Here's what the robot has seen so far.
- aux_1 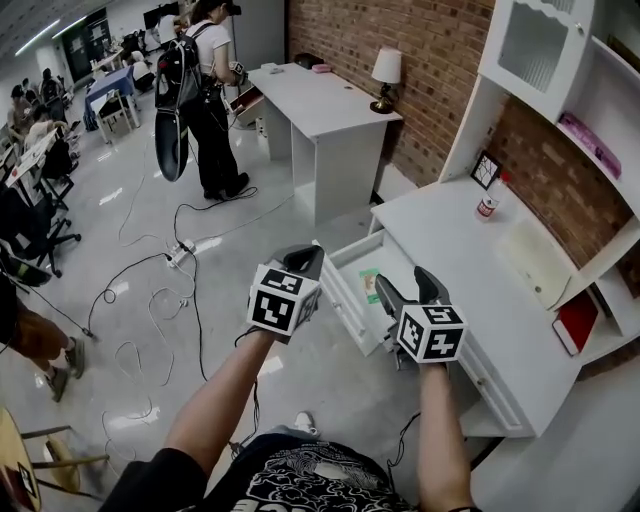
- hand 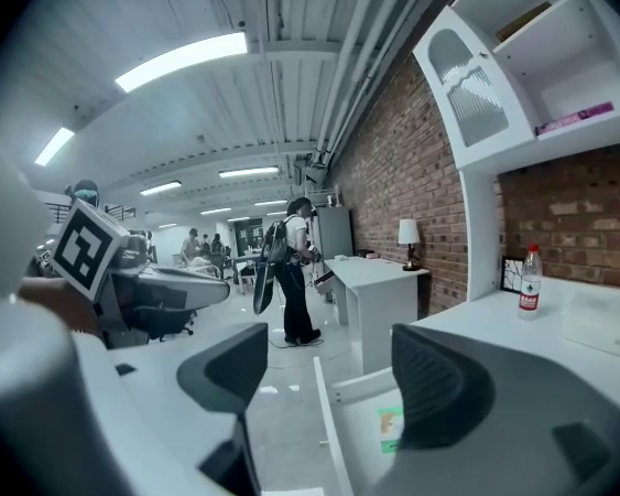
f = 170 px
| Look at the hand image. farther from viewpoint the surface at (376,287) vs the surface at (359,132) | the surface at (359,132) |
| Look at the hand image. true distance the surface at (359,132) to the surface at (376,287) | 1.99 m |
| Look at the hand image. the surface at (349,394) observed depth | 0.41 m |
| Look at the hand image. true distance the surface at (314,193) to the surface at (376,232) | 1.63 m |
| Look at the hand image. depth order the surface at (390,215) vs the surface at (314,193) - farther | the surface at (314,193) |
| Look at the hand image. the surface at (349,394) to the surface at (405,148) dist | 1.57 m |
